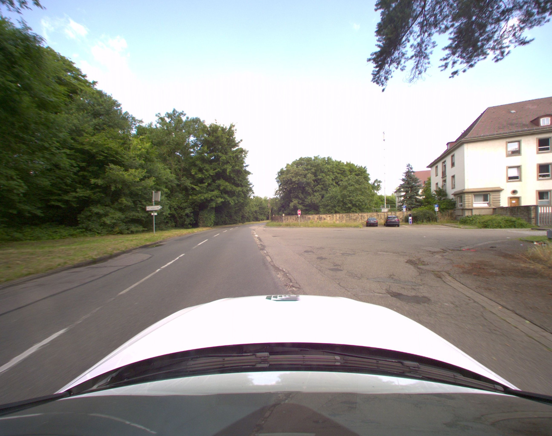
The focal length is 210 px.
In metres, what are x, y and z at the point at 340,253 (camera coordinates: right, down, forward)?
(2.63, 1.54, 8.91)

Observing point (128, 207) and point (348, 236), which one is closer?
point (348, 236)

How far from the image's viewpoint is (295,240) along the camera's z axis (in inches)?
509

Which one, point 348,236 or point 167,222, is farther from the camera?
point 167,222

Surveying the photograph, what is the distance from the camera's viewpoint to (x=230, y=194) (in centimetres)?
3604

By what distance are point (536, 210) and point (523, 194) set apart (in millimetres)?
2458

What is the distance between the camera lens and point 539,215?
22506 mm

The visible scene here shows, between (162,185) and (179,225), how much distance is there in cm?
812

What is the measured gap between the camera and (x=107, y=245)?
36.4 ft

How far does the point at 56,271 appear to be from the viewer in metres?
6.49

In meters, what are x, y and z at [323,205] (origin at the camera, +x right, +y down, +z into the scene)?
(12.47, -3.04, 58.64)

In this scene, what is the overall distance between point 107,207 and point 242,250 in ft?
62.0

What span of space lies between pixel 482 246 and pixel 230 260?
1312cm

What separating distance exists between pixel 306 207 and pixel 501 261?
50.8m

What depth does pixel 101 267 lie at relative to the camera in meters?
7.18

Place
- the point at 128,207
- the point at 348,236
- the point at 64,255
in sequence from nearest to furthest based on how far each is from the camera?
the point at 64,255, the point at 348,236, the point at 128,207

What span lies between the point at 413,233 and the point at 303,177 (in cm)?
4163

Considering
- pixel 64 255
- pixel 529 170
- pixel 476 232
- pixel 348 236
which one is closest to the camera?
pixel 64 255

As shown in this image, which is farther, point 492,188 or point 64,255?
point 492,188

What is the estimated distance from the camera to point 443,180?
129 feet

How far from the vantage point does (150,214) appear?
876 inches

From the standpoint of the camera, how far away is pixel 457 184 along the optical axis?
33206 mm

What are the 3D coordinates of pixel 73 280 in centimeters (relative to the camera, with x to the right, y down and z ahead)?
(-555, 168, 555)
